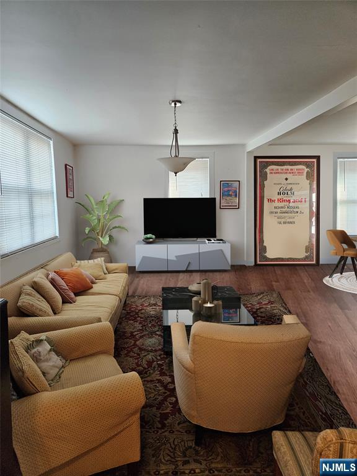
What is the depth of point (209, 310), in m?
2.900
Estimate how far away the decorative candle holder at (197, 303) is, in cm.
307.5
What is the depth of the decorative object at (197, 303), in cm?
307.5
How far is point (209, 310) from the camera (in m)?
2.900
